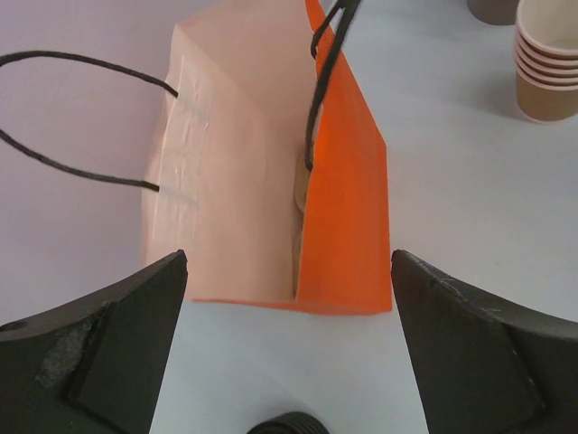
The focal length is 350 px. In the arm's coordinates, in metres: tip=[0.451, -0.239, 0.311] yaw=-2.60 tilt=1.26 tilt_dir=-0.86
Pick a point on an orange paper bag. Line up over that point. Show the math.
Orange paper bag: at (277, 235)
Where the gripper would land: (408, 310)
Gap right in the image ~ -0.131 m
Gap up in the image ~ 0.088 m
Image right, in the arm's axes = (cos(yaw), sin(yaw)) = (cos(-2.60), sin(-2.60)) = (-0.857, -0.516)
Image up, in the arm's axes = (-sin(yaw), cos(yaw)) = (0.516, -0.857)
Move = gap right * image right + gap up * image up = -0.131 * (-0.857, -0.516) + 0.088 * (0.516, -0.857) = (0.158, -0.008) m
New position = tip + move = (0.451, -0.239) + (0.158, -0.008) = (0.609, -0.247) m
Length of the move = sqrt(0.158**2 + (-0.008)**2) = 0.158 m
Lined up already (within 0.02 m)? 0.158 >= 0.02, so no
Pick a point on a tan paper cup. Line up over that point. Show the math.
Tan paper cup: at (546, 22)
Where the gripper would land: (408, 310)
Gap right in the image ~ 0.165 m
Gap up in the image ~ 0.239 m
Image right, in the arm's axes = (cos(yaw), sin(yaw)) = (cos(-2.60), sin(-2.60)) = (-0.857, -0.516)
Image up, in the arm's axes = (-sin(yaw), cos(yaw)) = (0.516, -0.857)
Move = gap right * image right + gap up * image up = 0.165 * (-0.857, -0.516) + 0.239 * (0.516, -0.857) = (-0.018, -0.290) m
New position = tip + move = (0.451, -0.239) + (-0.018, -0.290) = (0.433, -0.529) m
Length of the move = sqrt((-0.018)**2 + (-0.290)**2) = 0.291 m
Lined up already (within 0.02 m)? 0.291 >= 0.02, so no
